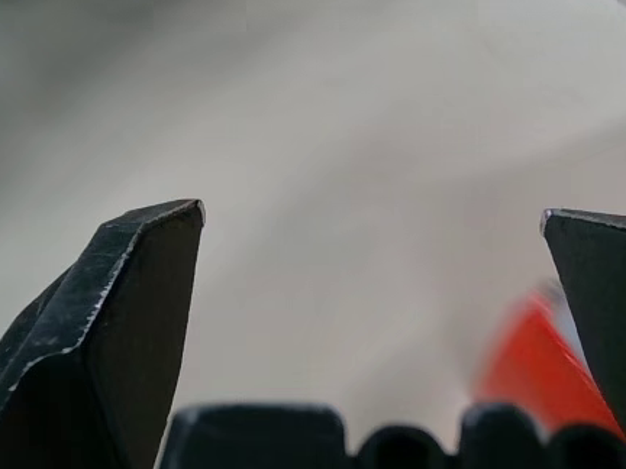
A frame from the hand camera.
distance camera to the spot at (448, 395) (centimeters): 16.1
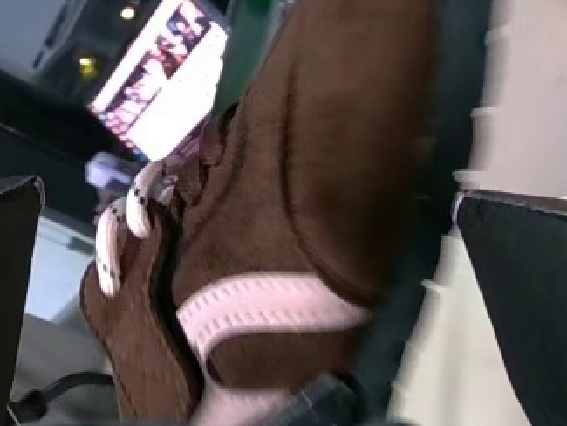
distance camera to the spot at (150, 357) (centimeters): 14.4
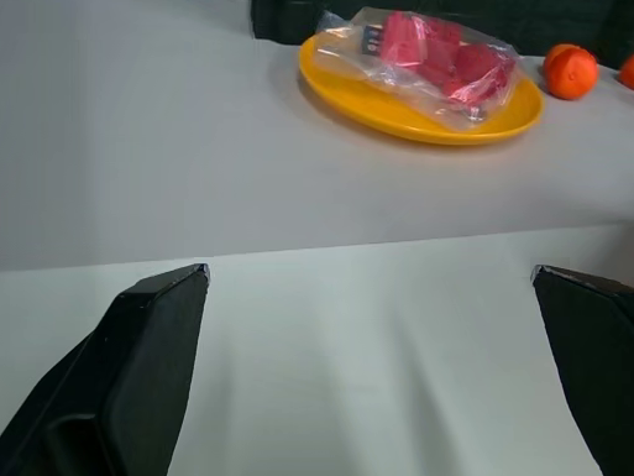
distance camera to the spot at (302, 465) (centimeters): 15.7
